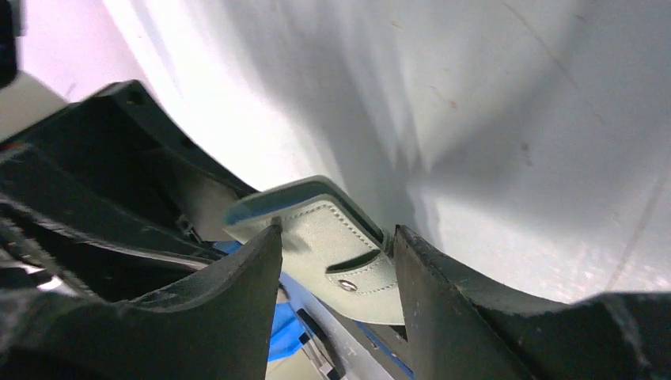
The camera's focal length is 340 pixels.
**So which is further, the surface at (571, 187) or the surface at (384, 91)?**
surface at (384, 91)

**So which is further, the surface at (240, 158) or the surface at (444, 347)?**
surface at (240, 158)

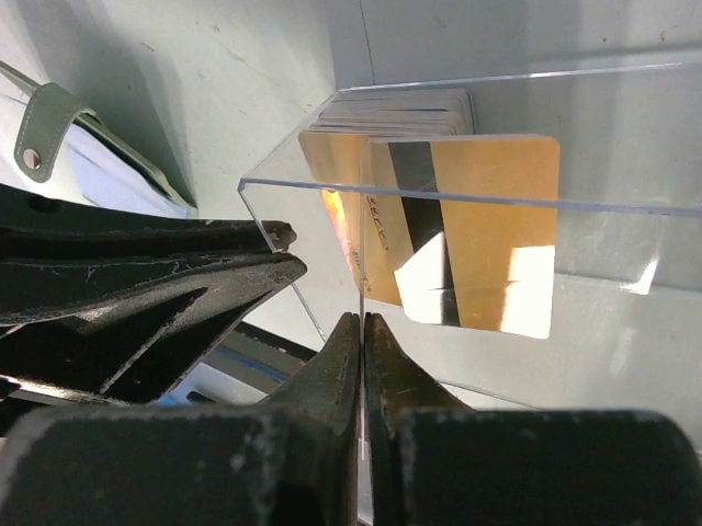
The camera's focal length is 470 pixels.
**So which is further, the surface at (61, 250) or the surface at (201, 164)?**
surface at (201, 164)

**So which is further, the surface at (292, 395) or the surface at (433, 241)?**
surface at (433, 241)

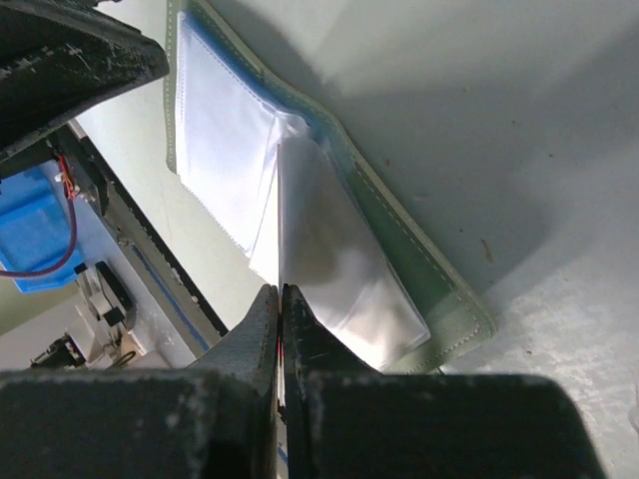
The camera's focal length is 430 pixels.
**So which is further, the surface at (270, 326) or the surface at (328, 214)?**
surface at (328, 214)

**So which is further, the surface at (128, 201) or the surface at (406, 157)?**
surface at (128, 201)

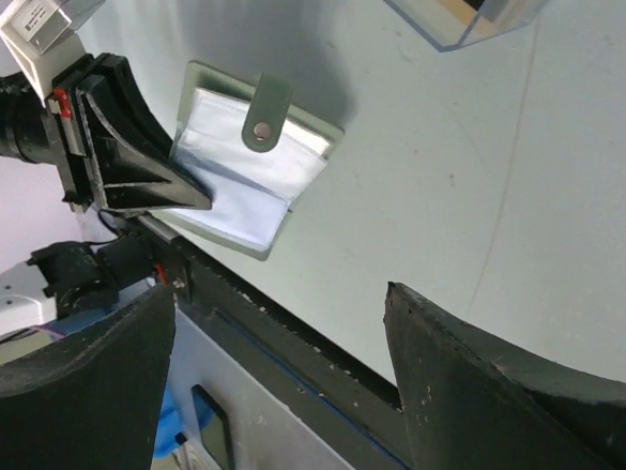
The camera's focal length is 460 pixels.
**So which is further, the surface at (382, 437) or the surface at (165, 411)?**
surface at (165, 411)

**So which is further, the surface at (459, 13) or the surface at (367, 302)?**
surface at (367, 302)

